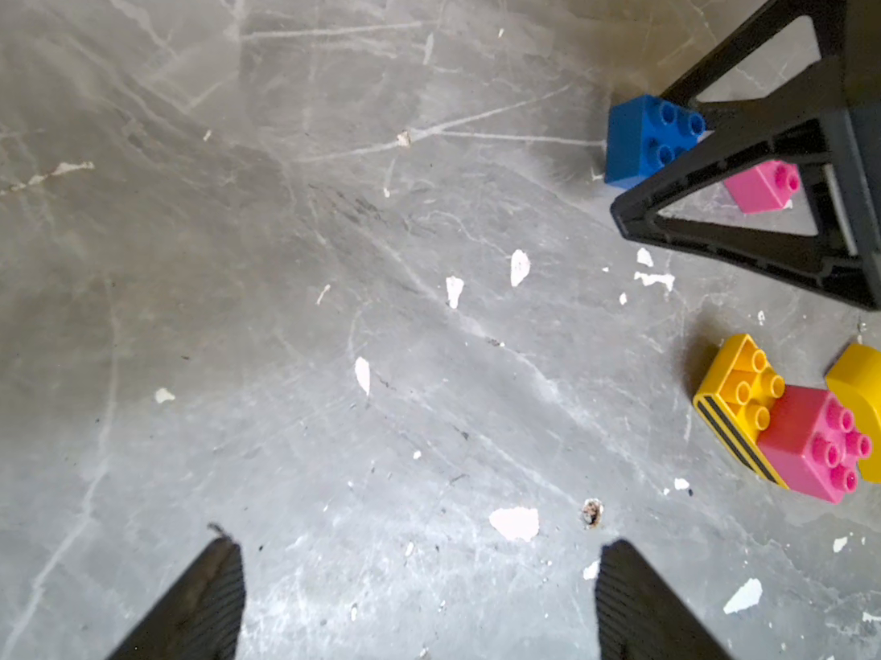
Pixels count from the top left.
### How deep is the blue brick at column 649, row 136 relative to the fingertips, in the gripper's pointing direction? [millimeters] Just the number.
143

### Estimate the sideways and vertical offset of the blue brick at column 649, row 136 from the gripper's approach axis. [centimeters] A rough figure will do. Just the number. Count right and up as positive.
+9, +4

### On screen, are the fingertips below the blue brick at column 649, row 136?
yes

